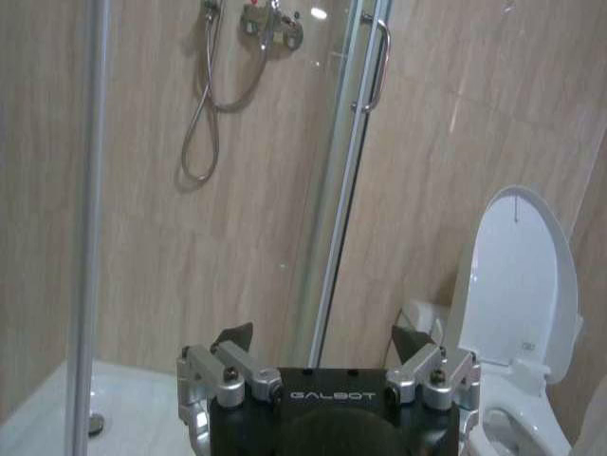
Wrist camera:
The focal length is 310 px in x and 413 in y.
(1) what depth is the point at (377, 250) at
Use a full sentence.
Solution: In camera coordinates, the point at (377, 250) has a depth of 1.205 metres.
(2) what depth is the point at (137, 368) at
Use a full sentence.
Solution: In camera coordinates, the point at (137, 368) has a depth of 1.147 metres.
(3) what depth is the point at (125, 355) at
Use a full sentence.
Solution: In camera coordinates, the point at (125, 355) has a depth of 1.133 metres.
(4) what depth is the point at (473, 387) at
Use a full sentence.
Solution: In camera coordinates, the point at (473, 387) has a depth of 0.148 metres.
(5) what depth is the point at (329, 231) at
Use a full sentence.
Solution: In camera coordinates, the point at (329, 231) has a depth of 0.802 metres.
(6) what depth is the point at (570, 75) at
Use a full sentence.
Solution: In camera coordinates, the point at (570, 75) has a depth of 1.236 metres.
